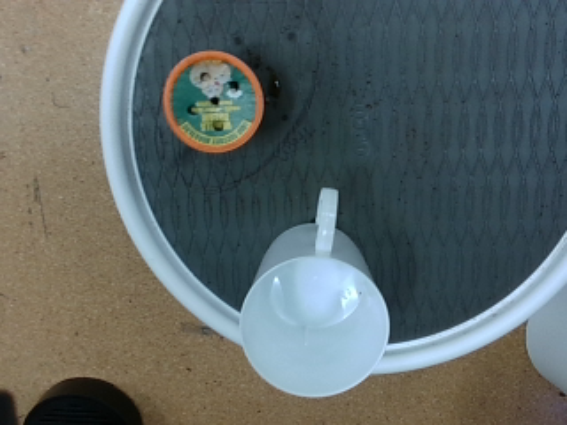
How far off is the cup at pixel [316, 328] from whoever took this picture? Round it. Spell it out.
thirty-three centimetres
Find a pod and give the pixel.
[213, 101]
